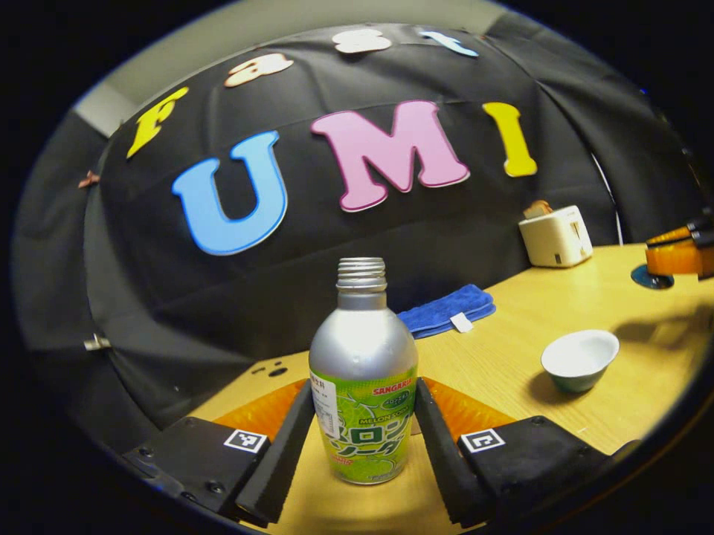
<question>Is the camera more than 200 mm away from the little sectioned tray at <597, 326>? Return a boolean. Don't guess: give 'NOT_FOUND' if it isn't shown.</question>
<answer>NOT_FOUND</answer>
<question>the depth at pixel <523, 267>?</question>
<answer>Roughly 638 mm from the viewpoint.</answer>
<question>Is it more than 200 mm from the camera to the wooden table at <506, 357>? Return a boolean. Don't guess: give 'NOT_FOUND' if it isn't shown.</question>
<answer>True</answer>
